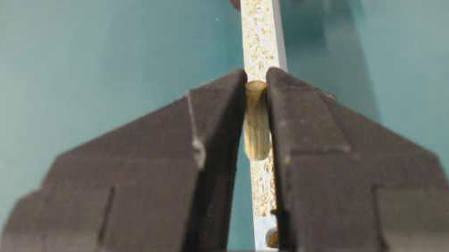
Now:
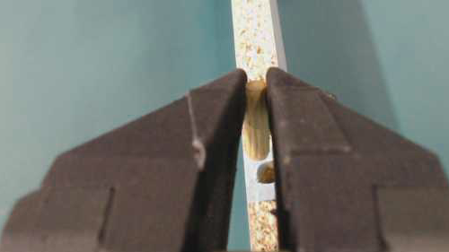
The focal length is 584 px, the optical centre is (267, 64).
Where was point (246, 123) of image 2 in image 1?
moved
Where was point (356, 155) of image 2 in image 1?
on the gripper
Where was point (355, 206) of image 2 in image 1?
on the gripper
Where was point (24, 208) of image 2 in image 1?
on the gripper
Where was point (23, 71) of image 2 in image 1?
[48, 115]
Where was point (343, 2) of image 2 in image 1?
[351, 60]
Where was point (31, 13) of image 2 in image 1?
[56, 57]
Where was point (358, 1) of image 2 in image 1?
[366, 60]
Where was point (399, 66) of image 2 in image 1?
[402, 127]
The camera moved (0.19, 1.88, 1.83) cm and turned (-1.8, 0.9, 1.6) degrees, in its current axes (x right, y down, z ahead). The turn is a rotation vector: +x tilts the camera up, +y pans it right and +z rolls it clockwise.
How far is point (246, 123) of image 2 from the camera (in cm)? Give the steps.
Same point in image 1: it moved, so can't triangulate
Depth ≈ 15.1 cm
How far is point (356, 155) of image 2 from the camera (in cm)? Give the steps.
Same point in image 1: it moves with the camera, so can't triangulate
Depth ≈ 9.1 cm
